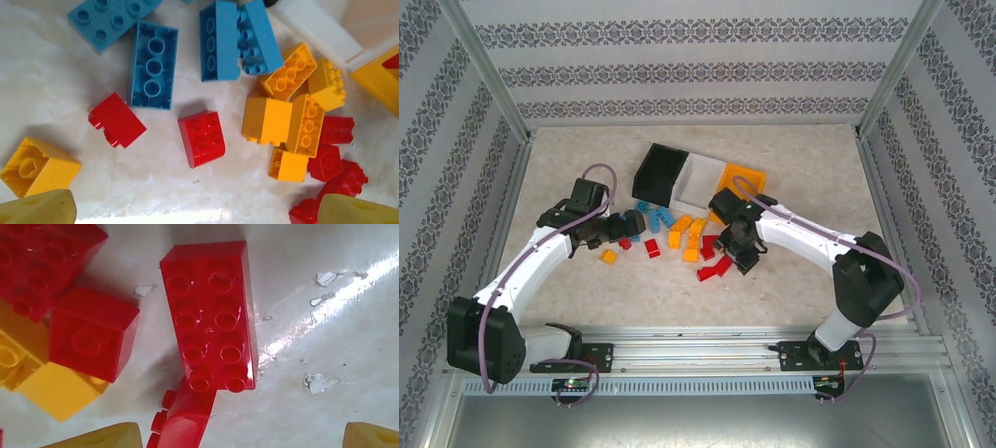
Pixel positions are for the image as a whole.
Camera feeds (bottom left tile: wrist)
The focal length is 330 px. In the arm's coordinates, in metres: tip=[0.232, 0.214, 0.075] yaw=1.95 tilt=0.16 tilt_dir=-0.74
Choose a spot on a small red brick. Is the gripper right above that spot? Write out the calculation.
Small red brick: at (181, 432)
Going straight down, the gripper lands at: (260, 325)
Offset right in the image ≈ -0.033 m
Offset up in the image ≈ -0.045 m
Image right, in the arm's axes = (cos(yaw), sin(yaw)) = (cos(1.95), sin(1.95)) = (-0.370, 0.929)
Image up, in the arm's axes = (-sin(yaw), cos(yaw)) = (-0.929, -0.370)
Move = offset right * image right + offset up * image up = -0.033 * (-0.370, 0.929) + (-0.045) * (-0.929, -0.370) = (0.054, -0.014) m
Target = tip + move = (0.232, 0.214) + (0.054, -0.014) = (0.286, 0.200) m
Distance to move = sqrt(0.054^2 + (-0.014)^2) = 0.056 m
Lined up (within 0.02 m)? 0.056 >= 0.02, so no
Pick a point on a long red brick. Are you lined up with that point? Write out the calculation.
Long red brick: at (211, 314)
Going straight down, the gripper lands at: (260, 325)
Offset right in the image ≈ -0.019 m
Offset up in the image ≈ 0.011 m
Image right, in the arm's axes = (cos(yaw), sin(yaw)) = (cos(1.95), sin(1.95)) = (-0.370, 0.929)
Image up, in the arm's axes = (-sin(yaw), cos(yaw)) = (-0.929, -0.370)
Move = offset right * image right + offset up * image up = -0.019 * (-0.370, 0.929) + 0.011 * (-0.929, -0.370) = (-0.003, -0.022) m
Target = tip + move = (0.232, 0.214) + (-0.003, -0.022) = (0.229, 0.192) m
Distance to move = sqrt((-0.003)^2 + (-0.022)^2) = 0.022 m
Lined up (within 0.02 m)? 0.022 >= 0.02, so no
